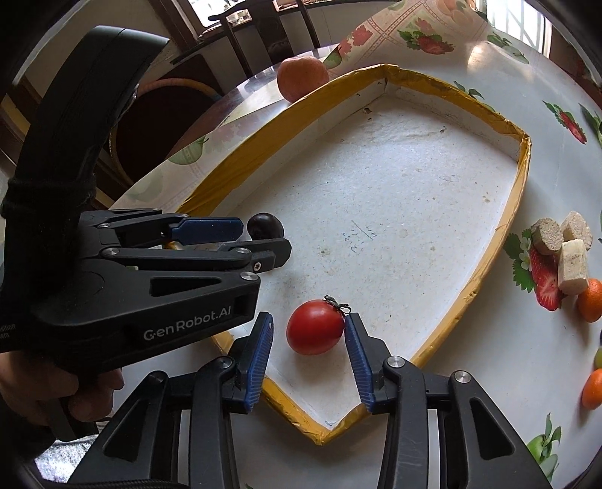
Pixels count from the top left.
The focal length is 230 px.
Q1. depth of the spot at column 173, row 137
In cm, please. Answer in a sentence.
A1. The camera is 101.2 centimetres from the spot at column 173, row 137.

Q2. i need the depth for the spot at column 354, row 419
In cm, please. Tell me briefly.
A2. Looks like 8.7 centimetres.

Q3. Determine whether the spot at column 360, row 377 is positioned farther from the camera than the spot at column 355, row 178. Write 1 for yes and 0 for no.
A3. 0

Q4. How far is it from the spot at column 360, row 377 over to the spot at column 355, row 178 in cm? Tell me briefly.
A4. roughly 15.4 centimetres

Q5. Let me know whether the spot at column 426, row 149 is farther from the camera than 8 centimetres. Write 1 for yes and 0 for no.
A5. 1

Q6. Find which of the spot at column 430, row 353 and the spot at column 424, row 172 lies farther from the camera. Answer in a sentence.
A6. The more distant is the spot at column 424, row 172.

